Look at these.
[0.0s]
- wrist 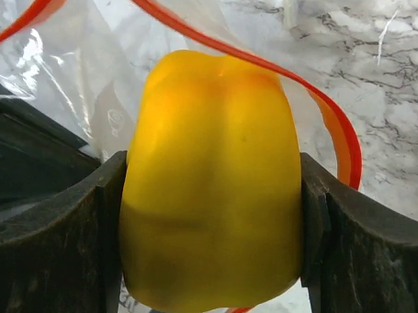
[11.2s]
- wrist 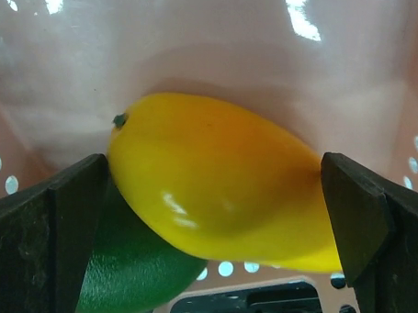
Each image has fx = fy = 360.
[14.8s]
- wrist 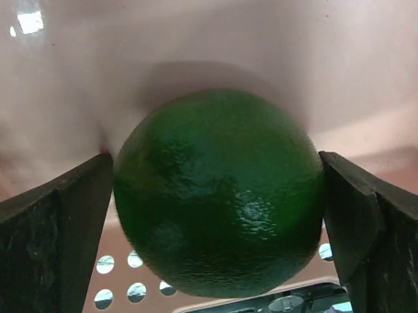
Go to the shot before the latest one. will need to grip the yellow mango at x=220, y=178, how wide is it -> 84 mm
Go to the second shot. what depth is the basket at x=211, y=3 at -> 140 mm
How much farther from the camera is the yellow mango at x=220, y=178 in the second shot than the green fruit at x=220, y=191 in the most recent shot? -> 26 mm
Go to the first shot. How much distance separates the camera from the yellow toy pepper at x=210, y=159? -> 110 mm
